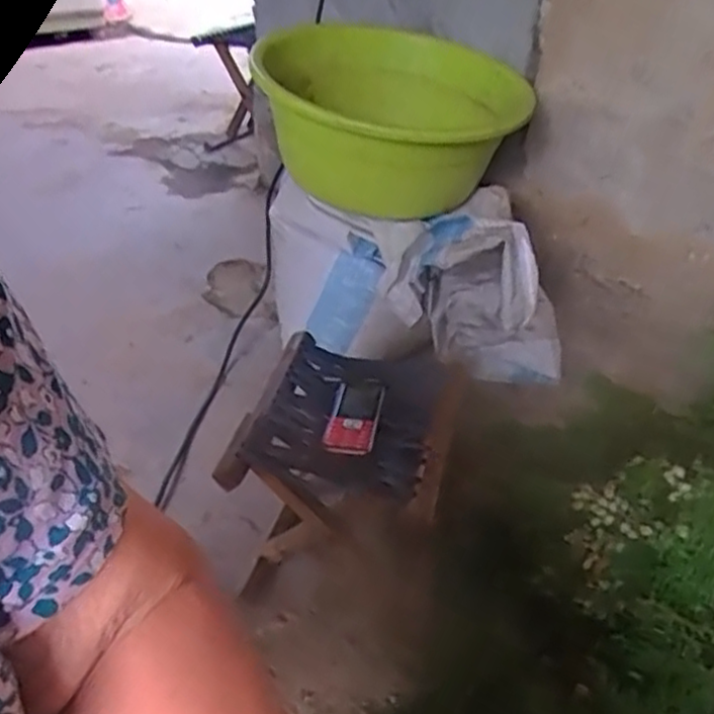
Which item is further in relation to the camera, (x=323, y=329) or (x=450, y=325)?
(x=323, y=329)

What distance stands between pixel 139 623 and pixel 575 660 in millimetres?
548

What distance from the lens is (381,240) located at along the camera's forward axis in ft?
3.630

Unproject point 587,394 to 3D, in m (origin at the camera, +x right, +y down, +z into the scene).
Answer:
(0.396, 0.065, 1.215)

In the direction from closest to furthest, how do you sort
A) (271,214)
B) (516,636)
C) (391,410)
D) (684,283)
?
(516,636) < (391,410) < (684,283) < (271,214)

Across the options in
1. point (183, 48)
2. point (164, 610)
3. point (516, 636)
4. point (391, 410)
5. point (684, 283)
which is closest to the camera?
point (164, 610)

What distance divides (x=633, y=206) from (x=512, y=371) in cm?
34.4

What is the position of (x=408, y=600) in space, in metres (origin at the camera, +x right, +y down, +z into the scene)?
(0.059, 0.280, 0.814)

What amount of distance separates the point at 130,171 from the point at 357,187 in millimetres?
1080

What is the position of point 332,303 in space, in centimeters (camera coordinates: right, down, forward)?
(-4.0, -8.6, 114.5)

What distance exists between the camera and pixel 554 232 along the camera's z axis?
117.8 centimetres

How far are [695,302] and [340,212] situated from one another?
1.859 ft

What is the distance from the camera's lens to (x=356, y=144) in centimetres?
103.2

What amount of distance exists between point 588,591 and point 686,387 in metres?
0.470

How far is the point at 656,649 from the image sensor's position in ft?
2.195

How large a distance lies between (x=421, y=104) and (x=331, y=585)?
2.622 feet

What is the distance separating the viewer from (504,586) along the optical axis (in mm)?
802

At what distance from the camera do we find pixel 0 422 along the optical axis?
22.8 centimetres

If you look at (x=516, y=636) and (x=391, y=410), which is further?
(x=391, y=410)

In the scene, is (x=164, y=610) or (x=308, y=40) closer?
(x=164, y=610)

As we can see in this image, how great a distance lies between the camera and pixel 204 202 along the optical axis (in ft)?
5.808

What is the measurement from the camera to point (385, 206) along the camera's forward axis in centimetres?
115.7

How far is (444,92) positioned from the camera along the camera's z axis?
1.210 meters
